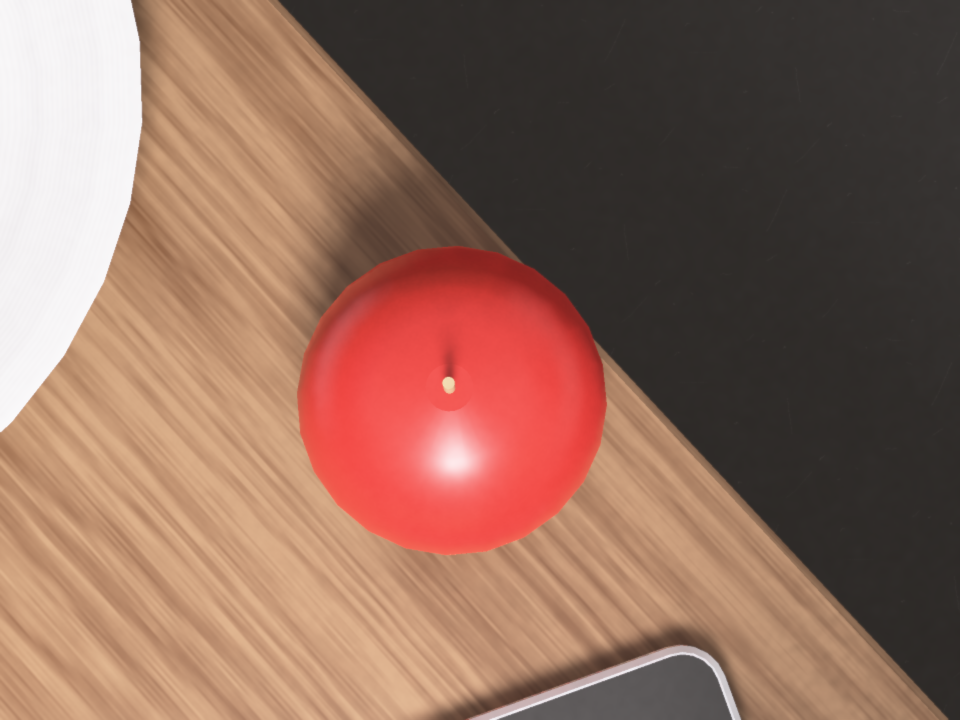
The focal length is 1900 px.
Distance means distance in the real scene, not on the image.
**Question:** Work out how far the spot at (877, 332) is from the spot at (99, 138). A rough figure will do. Use a full sentence.
**Answer:** The direct distance between the spot at (877, 332) and the spot at (99, 138) works out to 100 centimetres.

**Question:** Which is farther out, the spot at (894, 284) or the spot at (140, 226)? Use a full sentence.
**Answer:** Between the spot at (894, 284) and the spot at (140, 226), the more distant from the lens is the spot at (894, 284).

**Question:** does the spot at (877, 332) sit further than 70 centimetres away from the lens
**Answer:** yes

**Question:** Find which of the spot at (172, 673) and the spot at (513, 163) lies farther from the camera. Use a full sentence.
**Answer:** Of the spot at (172, 673) and the spot at (513, 163), the one with the larger depth is the spot at (513, 163).

**Question:** How far back from the lens is the spot at (527, 589)? A rough figure will do. Use a full sentence.
**Answer:** In camera coordinates, the spot at (527, 589) has a depth of 46 centimetres.

**Question:** Depth estimate for the spot at (99, 138), please. A rough figure will do. Use a full sentence.
**Answer:** The spot at (99, 138) sits 45 centimetres from the camera.

**Question:** Between the spot at (513, 163) and the spot at (172, 673), what's the distance? A rough figure will do. Use a full sentence.
**Answer:** The 3D distance between the spot at (513, 163) and the spot at (172, 673) comes to 96 centimetres.

